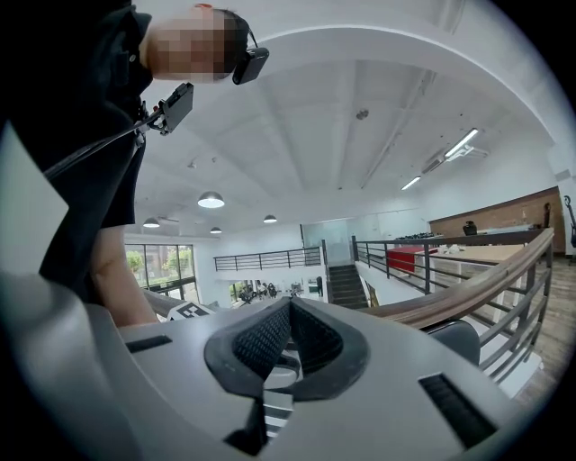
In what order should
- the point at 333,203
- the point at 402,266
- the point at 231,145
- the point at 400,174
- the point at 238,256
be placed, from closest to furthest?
the point at 402,266 < the point at 231,145 < the point at 400,174 < the point at 333,203 < the point at 238,256

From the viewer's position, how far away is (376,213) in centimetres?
548.4

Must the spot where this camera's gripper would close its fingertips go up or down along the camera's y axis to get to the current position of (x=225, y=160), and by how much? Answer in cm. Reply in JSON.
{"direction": "up", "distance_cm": 184.7}

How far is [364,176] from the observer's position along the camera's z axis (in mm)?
4607

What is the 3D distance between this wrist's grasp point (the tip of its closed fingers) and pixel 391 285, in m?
3.518

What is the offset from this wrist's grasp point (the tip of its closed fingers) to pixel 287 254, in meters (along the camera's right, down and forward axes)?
(-0.118, 0.986, 6.240)

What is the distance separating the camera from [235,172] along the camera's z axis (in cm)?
358.0

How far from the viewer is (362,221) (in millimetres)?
5823

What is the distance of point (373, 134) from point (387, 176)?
257.2cm

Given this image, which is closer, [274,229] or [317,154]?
[317,154]

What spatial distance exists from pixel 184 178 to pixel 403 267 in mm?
5709

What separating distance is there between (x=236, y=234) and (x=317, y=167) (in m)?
5.164

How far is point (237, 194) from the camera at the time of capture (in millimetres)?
4842

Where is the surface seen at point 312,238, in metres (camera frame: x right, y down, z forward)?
(1.057, 0.275, 6.327)

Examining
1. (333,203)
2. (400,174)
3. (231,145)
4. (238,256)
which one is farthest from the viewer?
(238,256)

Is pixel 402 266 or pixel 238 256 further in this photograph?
pixel 238 256

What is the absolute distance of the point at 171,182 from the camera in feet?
10.249

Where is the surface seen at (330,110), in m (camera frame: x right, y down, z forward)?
(0.764, -2.304, 2.009)

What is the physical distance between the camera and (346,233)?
6.002 metres

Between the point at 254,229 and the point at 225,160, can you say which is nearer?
the point at 225,160

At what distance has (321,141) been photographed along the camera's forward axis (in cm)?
289.5

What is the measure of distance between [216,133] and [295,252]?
210.56 inches

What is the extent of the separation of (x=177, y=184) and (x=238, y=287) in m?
5.806

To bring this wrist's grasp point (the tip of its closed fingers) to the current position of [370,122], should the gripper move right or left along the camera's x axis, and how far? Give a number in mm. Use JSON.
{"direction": "right", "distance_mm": 1728}

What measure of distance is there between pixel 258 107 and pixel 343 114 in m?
1.622

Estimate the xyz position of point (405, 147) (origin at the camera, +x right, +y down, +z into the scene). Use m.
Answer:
(3.144, -2.325, 2.695)

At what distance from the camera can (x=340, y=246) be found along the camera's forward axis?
6.049 meters
